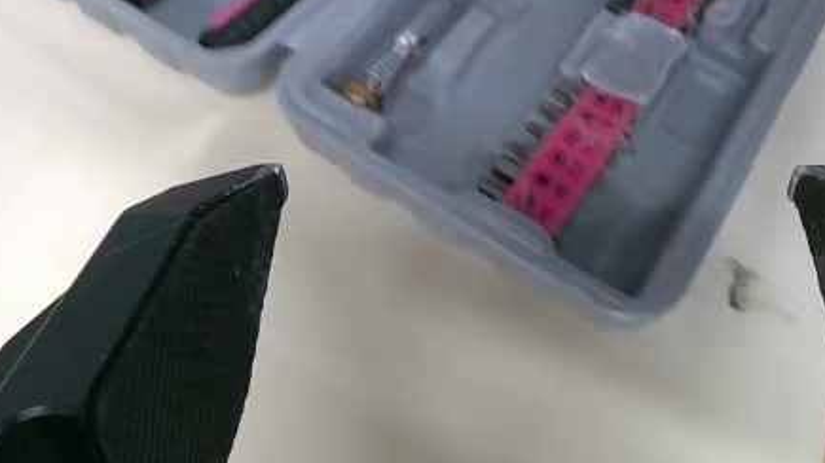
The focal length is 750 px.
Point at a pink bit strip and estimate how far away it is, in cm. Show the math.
Pixel: (575, 152)
Endpoints: (547, 137), (598, 173)
Apparent span = √((598 − 547)² + (173 − 137)²) = 62 px
Real span ≈ 1.6 cm
Depth = focal length × real span / apparent span = 750 × 1.6 / 62 = 19.4 cm
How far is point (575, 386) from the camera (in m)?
0.182
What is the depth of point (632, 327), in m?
0.174
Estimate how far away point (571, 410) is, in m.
0.179
